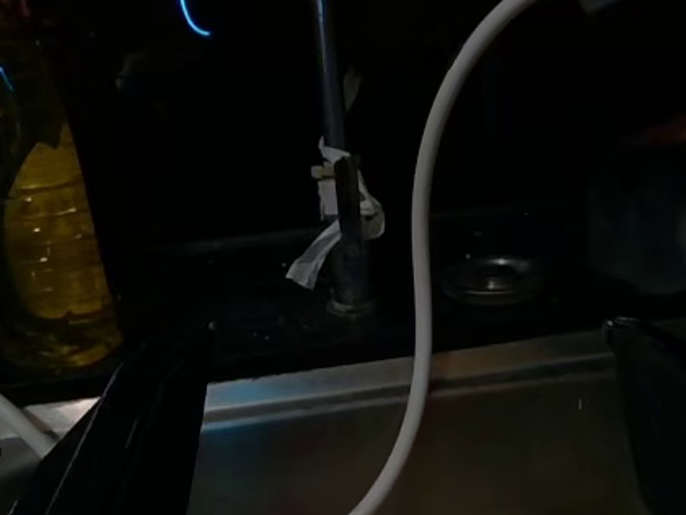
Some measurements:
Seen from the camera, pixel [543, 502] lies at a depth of 16.4 inches.
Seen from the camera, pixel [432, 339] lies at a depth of 16.7 inches.
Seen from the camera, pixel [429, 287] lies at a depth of 15.6 inches.
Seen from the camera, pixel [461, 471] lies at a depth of 16.2 inches.
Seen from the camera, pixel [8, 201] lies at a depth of 16.4 inches.
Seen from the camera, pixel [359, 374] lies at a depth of 16.4 inches.
